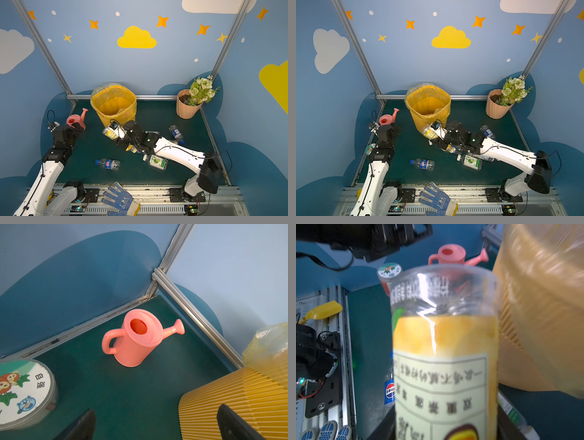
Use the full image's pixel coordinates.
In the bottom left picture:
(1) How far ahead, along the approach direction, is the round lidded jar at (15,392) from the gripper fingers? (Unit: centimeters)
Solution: 5.3 cm.
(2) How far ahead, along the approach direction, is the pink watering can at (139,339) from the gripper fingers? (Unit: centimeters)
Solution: 16.5 cm.
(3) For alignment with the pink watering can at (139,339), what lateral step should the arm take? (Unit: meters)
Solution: Left: 0.027 m.
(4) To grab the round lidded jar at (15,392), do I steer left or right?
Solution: Left.
